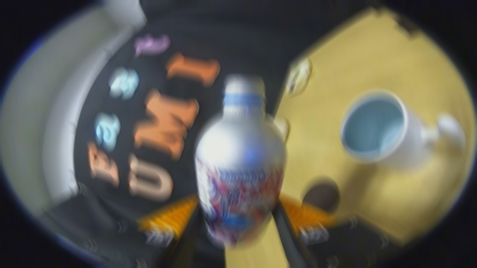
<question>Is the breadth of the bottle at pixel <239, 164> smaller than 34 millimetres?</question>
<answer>No</answer>
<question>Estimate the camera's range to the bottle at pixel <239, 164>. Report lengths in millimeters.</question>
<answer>89</answer>
